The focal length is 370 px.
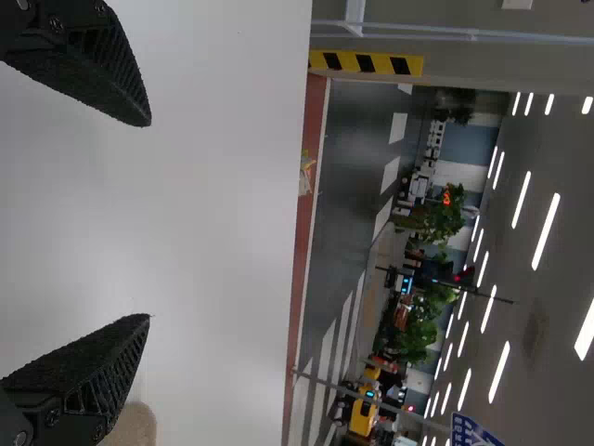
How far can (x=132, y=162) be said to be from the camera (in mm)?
267

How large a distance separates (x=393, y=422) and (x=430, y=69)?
29.712 feet

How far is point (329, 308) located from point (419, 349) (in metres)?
7.20

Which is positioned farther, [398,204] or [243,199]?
[398,204]

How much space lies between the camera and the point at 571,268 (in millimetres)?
4324

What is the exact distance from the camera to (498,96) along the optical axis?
36.274 feet

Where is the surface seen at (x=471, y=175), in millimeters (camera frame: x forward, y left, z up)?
(12023, -5816, 1468)

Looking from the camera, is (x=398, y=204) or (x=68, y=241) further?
(x=398, y=204)

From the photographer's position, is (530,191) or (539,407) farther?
(530,191)

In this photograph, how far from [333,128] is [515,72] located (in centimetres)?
195.8

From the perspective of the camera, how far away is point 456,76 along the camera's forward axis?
1.85 meters

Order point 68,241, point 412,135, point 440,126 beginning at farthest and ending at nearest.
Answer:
point 440,126
point 412,135
point 68,241

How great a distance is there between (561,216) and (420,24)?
4508 mm

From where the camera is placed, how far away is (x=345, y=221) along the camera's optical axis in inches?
184.90

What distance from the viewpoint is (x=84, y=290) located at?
255 millimetres

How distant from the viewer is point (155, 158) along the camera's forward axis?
0.29 m

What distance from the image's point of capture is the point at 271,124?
0.45m

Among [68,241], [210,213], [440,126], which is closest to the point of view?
[68,241]

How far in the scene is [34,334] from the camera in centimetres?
22.7

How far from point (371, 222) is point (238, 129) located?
6.30 metres

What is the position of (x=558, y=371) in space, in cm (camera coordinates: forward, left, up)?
(405.3, -294.2, -170.5)

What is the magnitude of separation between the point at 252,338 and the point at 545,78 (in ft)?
6.12

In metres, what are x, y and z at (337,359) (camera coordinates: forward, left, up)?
(6.140, -0.692, -2.358)
